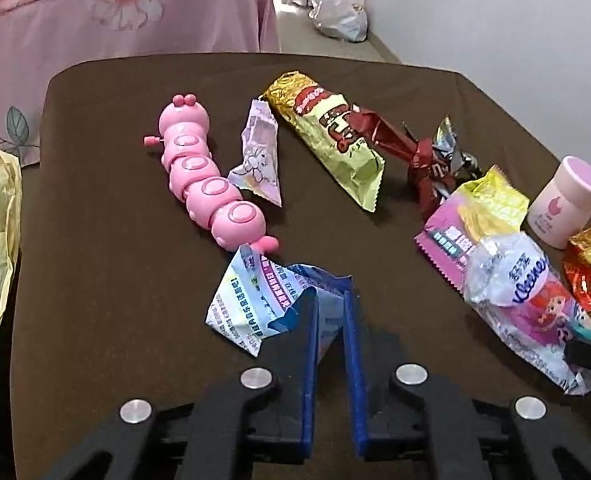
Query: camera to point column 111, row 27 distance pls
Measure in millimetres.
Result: Point column 111, row 27 sits about 411 millimetres away.
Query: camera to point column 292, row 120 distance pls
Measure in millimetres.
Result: Point column 292, row 120 sits about 300 millimetres away.
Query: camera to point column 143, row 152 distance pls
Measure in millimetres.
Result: Point column 143, row 152 sits about 267 millimetres away.
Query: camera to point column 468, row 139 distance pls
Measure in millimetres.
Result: Point column 468, row 139 sits about 374 millimetres away.
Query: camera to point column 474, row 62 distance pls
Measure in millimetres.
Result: Point column 474, row 62 sits about 1044 millimetres away.
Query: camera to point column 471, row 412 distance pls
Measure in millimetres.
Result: Point column 471, row 412 sits about 66 millimetres away.
